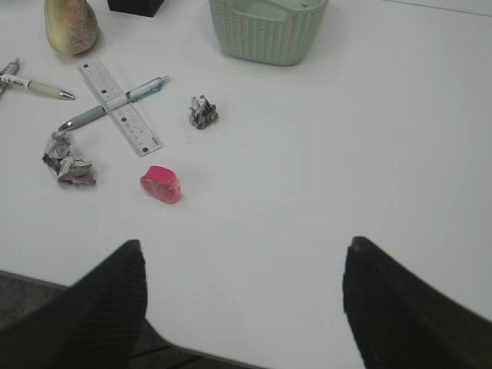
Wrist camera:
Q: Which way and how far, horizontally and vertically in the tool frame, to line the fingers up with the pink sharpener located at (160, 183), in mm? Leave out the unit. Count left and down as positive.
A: (76, 88)
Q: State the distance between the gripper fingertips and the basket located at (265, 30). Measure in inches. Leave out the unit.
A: 16.0
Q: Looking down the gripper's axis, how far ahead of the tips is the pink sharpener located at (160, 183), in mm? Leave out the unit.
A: 226
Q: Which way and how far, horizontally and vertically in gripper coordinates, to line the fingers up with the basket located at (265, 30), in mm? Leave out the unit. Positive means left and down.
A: (-35, -36)
